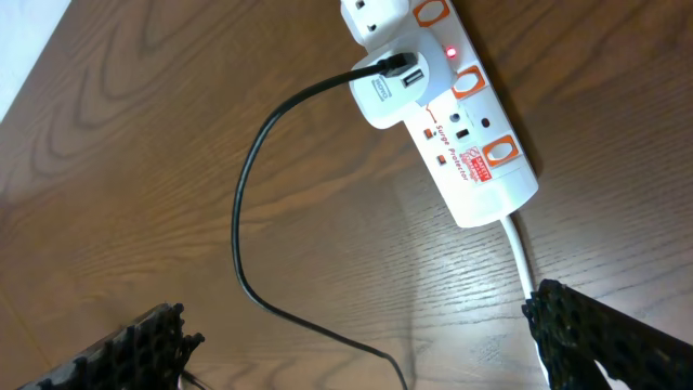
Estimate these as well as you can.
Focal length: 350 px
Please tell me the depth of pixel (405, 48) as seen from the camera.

Depth: 0.221 meters.

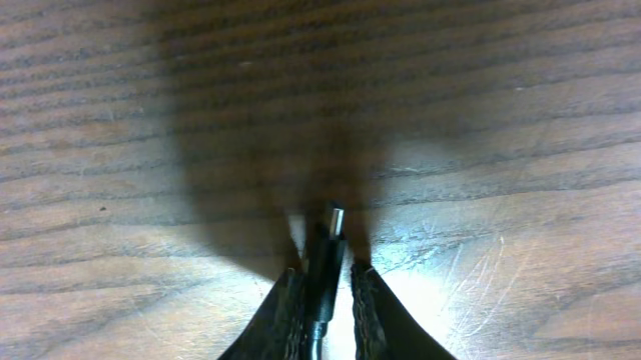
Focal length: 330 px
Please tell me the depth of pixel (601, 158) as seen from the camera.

Depth: 0.078 meters.

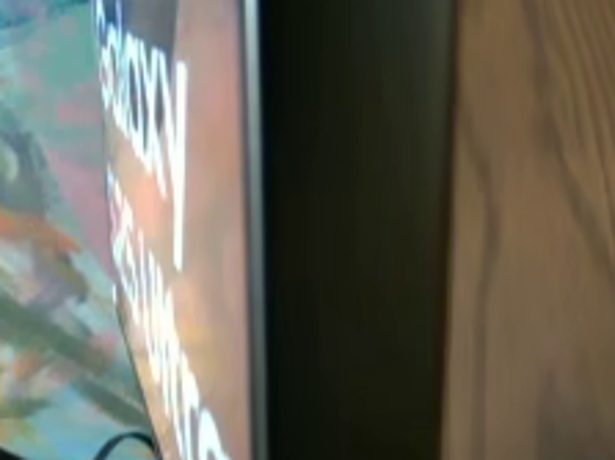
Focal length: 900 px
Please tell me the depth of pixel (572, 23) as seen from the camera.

Depth: 0.527 meters.

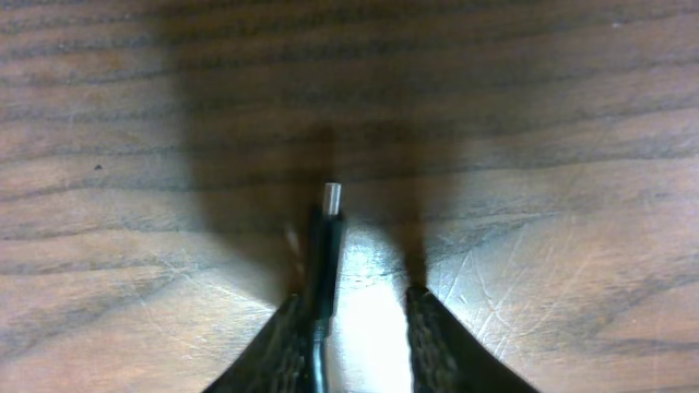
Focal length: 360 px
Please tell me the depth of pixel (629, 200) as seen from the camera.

Depth: 0.081 meters.

